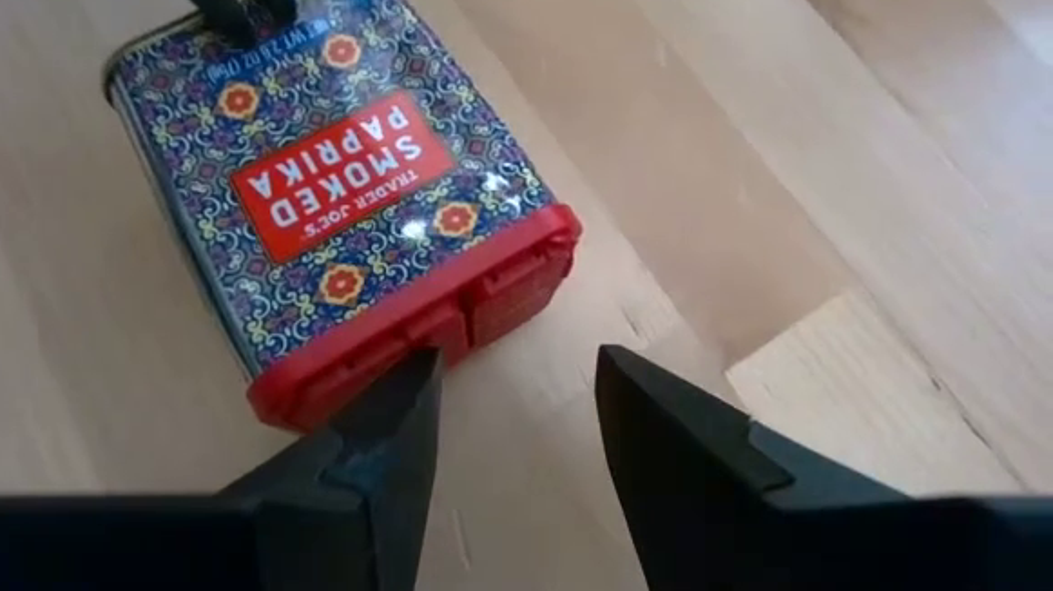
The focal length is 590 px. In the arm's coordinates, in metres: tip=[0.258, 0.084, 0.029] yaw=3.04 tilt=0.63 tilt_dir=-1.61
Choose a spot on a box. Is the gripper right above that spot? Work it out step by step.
Box: pixel (377, 231)
Spot straight below the gripper: (515, 386)
Gap right in the image: about -0.027 m
Gap up in the image: about 0.025 m
Image right, in the arm's axes = (cos(yaw), sin(yaw)) = (cos(3.04), sin(3.04)) = (-0.995, 0.101)
Image up, in the arm's axes = (-sin(yaw), cos(yaw)) = (-0.101, -0.995)
Move = gap right * image right + gap up * image up = -0.027 * (-0.995, 0.101) + 0.025 * (-0.101, -0.995) = (0.024, -0.028) m
Goal = tip + move = (0.258, 0.084) + (0.024, -0.028) = (0.282, 0.056) m
Length of the move = sqrt(0.024^2 + (-0.028)^2) = 0.037 m
Lined up (within 0.02 m)? 0.037 >= 0.02, so no
